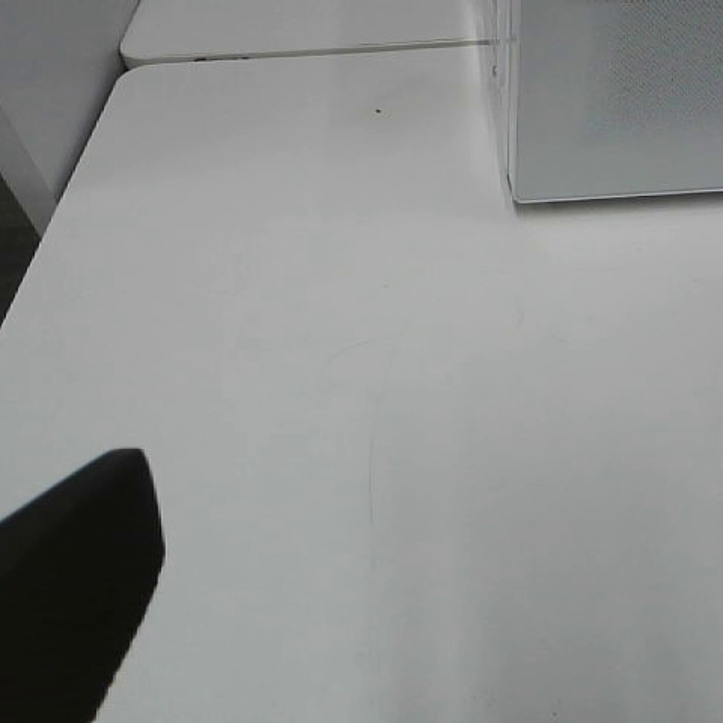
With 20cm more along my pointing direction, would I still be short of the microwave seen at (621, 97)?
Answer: Yes.
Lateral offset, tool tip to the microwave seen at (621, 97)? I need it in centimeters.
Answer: Right 11.3cm.
